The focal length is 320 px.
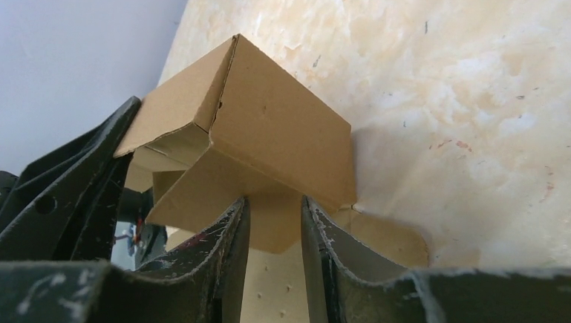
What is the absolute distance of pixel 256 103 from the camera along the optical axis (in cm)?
14.1

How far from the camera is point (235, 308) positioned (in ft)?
0.32

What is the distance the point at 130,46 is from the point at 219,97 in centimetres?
66.3

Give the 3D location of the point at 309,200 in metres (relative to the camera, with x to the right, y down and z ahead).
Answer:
(0.010, 0.016, 0.135)

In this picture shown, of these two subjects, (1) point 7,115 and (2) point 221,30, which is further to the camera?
(1) point 7,115

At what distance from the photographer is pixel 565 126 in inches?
4.61

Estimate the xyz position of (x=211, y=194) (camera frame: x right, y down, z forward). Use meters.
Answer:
(-0.034, 0.015, 0.149)

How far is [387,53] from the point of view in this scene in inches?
7.57

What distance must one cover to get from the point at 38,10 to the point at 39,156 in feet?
1.08

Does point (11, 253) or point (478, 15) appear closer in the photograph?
point (11, 253)

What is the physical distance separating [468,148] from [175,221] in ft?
0.48

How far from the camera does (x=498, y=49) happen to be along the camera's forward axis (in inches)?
5.57

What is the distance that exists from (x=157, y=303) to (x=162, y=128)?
11.1 centimetres

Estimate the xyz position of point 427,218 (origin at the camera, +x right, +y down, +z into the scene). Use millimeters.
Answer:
(68, 27, 153)

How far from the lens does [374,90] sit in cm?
19.5

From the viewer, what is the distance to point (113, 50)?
669 millimetres

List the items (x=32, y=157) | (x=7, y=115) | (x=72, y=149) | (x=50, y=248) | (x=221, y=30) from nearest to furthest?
(x=50, y=248) < (x=72, y=149) < (x=221, y=30) < (x=7, y=115) < (x=32, y=157)

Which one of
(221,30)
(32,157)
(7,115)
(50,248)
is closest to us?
(50,248)

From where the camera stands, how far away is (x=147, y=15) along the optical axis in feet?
2.15

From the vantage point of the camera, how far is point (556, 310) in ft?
0.10

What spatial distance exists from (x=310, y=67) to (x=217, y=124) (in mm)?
150

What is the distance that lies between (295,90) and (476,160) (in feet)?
0.29

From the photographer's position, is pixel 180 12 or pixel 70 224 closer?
pixel 70 224
